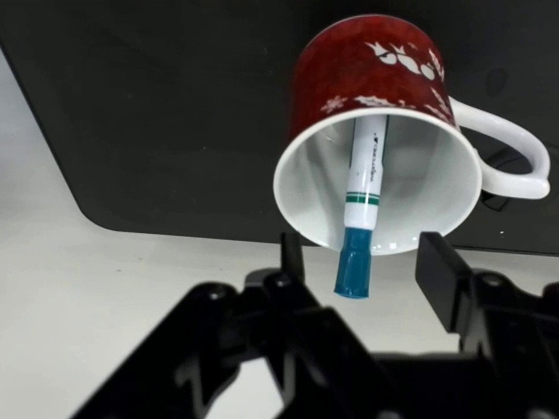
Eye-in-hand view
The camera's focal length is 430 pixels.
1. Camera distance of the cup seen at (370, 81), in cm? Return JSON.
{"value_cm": 18.9}
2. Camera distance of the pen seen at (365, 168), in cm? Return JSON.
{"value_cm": 20.6}
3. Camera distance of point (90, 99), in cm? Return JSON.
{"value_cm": 28.0}
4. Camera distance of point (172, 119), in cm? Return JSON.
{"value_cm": 28.6}
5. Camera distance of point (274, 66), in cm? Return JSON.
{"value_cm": 25.3}
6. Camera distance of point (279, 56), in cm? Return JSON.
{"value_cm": 24.8}
